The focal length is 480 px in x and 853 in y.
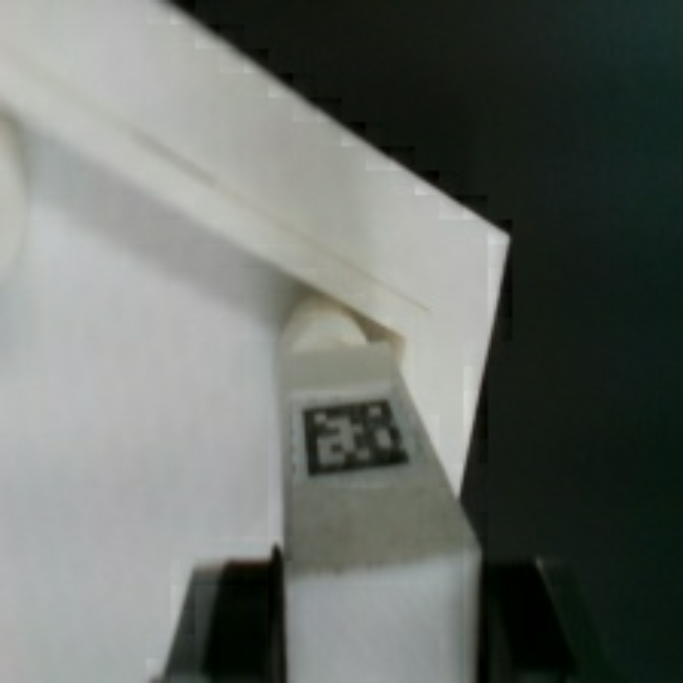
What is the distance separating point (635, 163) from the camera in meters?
0.183

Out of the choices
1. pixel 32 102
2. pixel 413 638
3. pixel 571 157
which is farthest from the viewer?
pixel 571 157

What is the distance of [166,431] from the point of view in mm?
163

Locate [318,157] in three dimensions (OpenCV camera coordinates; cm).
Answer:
(-0.8, -2.9, 13.7)

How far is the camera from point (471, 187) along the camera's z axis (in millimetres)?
174

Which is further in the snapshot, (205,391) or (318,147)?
(205,391)

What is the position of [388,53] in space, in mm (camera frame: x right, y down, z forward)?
(14, -54, 164)

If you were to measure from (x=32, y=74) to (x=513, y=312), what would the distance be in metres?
0.159

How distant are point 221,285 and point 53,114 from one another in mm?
54

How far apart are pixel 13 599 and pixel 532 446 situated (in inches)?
7.40

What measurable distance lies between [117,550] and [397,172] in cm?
11.8

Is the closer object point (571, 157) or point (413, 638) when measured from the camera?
point (413, 638)

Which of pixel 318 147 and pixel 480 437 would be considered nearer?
pixel 318 147

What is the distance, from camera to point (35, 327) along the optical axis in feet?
0.501

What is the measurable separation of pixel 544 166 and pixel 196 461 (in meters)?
0.138

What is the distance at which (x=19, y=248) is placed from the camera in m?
0.150

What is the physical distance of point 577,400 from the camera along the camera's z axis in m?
0.190

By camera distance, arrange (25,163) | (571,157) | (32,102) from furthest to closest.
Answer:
(571,157) → (25,163) → (32,102)

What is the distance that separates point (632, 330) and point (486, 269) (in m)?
0.082

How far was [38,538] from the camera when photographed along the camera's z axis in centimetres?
16.0

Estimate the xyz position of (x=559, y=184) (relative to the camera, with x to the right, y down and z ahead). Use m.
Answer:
(0.079, -0.032, 0.179)

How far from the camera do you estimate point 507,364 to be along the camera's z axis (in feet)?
0.602

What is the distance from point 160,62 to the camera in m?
0.128
